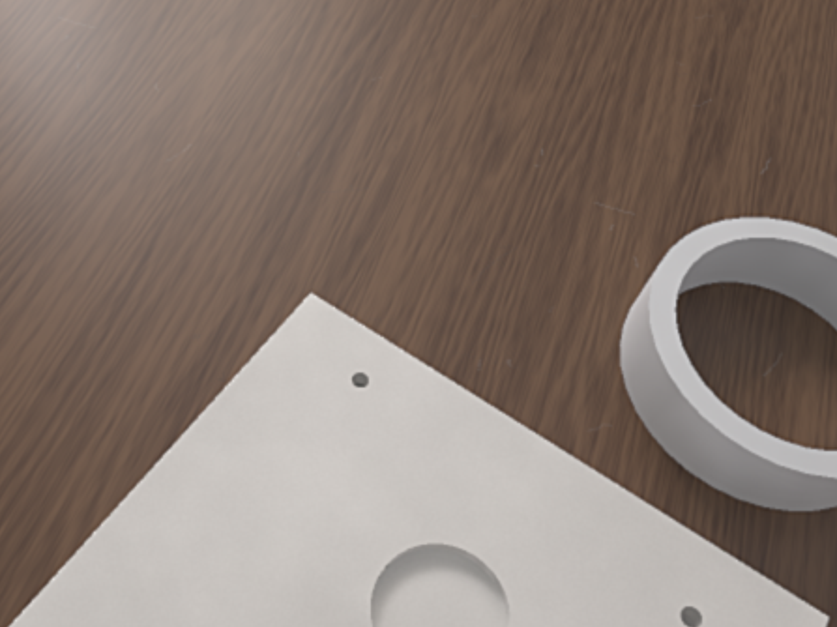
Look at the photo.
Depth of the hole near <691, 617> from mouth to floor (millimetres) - 6 mm
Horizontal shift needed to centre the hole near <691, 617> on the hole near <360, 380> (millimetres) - 111 mm
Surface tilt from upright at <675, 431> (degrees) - 0 deg
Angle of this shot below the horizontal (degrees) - 54 deg
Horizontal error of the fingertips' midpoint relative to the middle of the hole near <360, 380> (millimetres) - 116 mm
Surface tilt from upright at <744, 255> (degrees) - 0 deg
